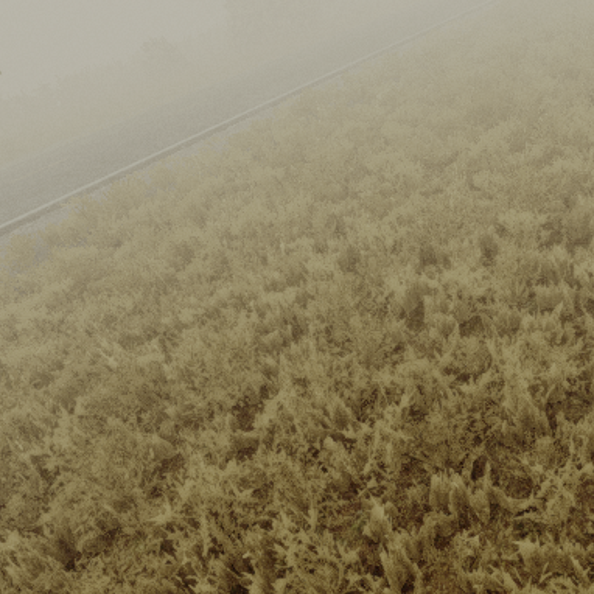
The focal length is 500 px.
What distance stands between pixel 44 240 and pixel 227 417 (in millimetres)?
6799

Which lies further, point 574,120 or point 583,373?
point 574,120

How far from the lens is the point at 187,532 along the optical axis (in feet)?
12.5

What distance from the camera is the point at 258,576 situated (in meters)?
3.38

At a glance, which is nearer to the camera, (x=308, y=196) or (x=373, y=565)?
(x=373, y=565)

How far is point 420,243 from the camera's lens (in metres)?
5.87

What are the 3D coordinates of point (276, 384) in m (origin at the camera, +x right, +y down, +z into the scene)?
(-0.16, 0.77, 4.72)

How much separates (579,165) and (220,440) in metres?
5.05

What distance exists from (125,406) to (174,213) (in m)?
4.25

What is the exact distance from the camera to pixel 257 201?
7692 millimetres

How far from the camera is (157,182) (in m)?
11.2

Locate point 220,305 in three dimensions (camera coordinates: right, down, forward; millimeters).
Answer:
(-841, 61, 5836)

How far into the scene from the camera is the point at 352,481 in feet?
12.9

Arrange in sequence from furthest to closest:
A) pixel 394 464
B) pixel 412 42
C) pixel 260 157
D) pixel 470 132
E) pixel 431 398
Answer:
pixel 412 42 > pixel 260 157 > pixel 470 132 > pixel 431 398 > pixel 394 464

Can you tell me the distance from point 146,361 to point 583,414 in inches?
164

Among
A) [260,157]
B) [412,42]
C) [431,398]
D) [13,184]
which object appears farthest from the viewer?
[412,42]

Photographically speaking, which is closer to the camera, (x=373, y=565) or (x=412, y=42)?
(x=373, y=565)

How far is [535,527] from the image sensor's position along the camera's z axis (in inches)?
126

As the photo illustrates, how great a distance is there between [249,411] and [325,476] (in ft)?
4.32

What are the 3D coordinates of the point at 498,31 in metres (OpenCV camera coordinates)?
(5.71, -7.53, 12.73)

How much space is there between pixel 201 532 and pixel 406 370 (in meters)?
1.74

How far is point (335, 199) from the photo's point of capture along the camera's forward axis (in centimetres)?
759

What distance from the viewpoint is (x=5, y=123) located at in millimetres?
28941
